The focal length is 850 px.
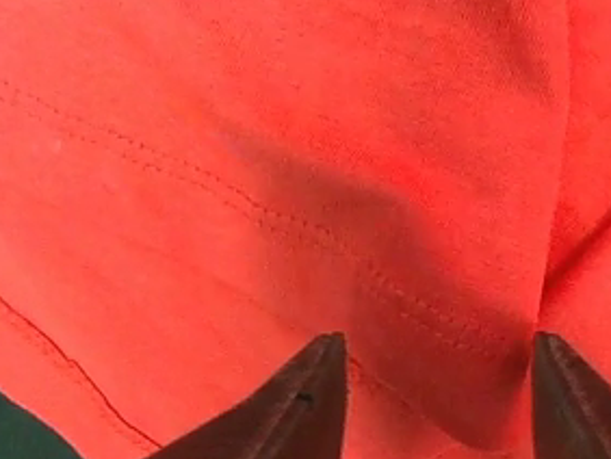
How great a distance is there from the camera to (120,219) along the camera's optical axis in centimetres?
18.3

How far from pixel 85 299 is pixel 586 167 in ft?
0.36

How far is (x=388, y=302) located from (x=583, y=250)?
38 mm

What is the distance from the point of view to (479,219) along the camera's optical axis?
14.7 centimetres

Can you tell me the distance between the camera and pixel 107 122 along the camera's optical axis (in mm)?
177

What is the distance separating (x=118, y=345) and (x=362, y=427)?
5.8cm

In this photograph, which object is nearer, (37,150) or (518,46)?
(518,46)

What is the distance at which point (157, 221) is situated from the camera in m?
0.18

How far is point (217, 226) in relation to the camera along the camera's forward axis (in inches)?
6.87

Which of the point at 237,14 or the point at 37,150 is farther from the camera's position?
the point at 37,150

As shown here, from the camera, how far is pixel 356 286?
163 millimetres

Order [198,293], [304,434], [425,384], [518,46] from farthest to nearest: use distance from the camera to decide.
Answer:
[198,293] > [425,384] > [518,46] > [304,434]

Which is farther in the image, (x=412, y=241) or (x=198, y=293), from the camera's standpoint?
(x=198, y=293)

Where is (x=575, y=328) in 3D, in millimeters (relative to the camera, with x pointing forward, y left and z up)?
(150, -49, -18)

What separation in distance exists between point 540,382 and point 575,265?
31 mm

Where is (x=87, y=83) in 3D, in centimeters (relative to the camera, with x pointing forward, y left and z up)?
(17.6, 4.2, 2.9)

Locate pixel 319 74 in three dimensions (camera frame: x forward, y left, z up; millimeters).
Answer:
(154, -3, 28)

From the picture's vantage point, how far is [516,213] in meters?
0.14

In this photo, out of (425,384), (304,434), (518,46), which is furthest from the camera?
(425,384)

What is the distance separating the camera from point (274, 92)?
15.7 cm

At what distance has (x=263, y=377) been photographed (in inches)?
7.21

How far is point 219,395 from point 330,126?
0.07m
